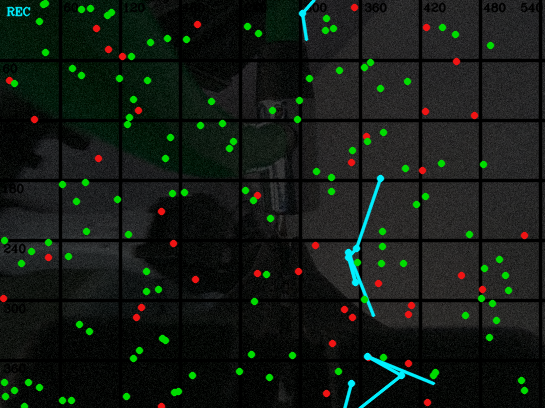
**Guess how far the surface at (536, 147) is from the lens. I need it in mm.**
300 mm

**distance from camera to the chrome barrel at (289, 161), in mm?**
119 mm

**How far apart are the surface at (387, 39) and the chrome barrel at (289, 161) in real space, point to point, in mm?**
472 mm

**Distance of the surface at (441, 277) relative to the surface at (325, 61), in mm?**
457 mm

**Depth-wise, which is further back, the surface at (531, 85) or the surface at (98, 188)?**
The surface at (98, 188)

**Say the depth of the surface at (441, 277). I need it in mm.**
303 mm

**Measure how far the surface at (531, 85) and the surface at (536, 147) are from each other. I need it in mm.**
71 mm

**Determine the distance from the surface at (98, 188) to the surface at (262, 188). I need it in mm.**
613 mm

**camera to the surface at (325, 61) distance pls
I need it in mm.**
634 mm

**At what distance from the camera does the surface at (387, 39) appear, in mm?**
508 mm

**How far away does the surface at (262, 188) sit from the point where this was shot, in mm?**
126 mm

